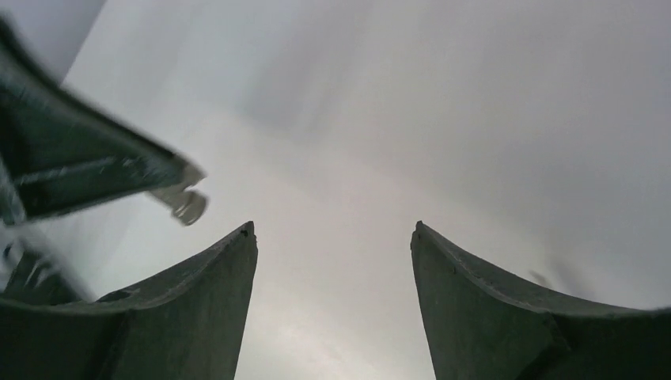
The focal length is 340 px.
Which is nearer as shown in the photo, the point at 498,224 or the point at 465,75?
the point at 498,224

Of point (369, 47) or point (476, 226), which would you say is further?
point (369, 47)

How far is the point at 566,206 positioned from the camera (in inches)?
9.61

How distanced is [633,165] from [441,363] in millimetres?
226

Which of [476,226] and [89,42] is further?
[89,42]

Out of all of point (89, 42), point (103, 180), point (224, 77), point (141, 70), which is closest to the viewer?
point (103, 180)

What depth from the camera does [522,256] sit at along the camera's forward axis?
0.25 metres

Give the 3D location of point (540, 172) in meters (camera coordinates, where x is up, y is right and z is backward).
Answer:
(0.013, 0.152, -0.255)

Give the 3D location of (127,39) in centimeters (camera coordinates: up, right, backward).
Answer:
(21.6, -30.2, -48.4)

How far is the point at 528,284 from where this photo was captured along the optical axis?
0.276 feet

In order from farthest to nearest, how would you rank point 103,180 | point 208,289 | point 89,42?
1. point 89,42
2. point 103,180
3. point 208,289

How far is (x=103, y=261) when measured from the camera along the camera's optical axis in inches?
16.27

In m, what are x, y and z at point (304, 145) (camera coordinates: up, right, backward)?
(0.044, -0.034, -0.338)

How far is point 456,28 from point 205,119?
284 millimetres

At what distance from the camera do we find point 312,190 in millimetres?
324

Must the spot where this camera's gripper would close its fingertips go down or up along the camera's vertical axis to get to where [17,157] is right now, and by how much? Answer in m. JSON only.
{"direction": "up", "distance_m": 0.033}

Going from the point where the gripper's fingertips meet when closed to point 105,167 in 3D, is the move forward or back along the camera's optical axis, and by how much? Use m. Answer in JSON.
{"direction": "forward", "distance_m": 0.042}

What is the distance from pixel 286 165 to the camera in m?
0.34

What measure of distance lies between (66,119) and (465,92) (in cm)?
27.7

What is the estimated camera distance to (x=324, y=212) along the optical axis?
0.32m

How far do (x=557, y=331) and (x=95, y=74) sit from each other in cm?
62.4

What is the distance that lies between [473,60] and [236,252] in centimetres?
26.6

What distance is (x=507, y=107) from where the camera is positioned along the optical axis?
10.74 inches

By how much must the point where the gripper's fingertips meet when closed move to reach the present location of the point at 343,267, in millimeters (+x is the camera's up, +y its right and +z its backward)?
(-50, 6, -149)

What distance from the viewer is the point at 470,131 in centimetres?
28.0

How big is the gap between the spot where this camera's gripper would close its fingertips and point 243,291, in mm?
46

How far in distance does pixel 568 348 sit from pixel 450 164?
0.24m
